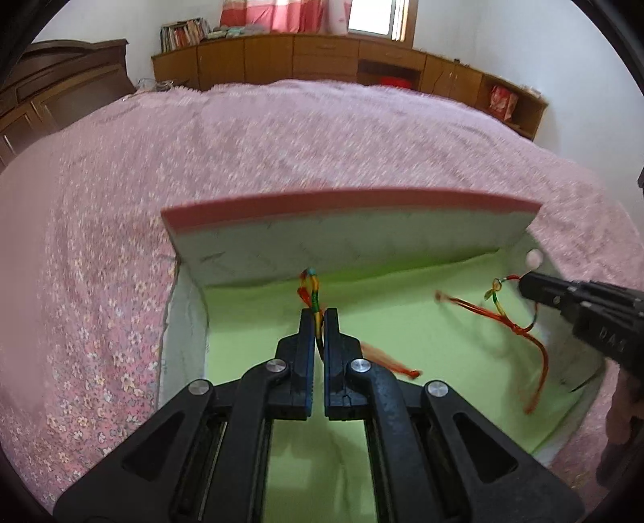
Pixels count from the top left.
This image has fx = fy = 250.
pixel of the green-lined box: (250,322)
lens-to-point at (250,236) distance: 12 centimetres
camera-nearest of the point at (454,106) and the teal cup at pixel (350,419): Can't see any teal cup
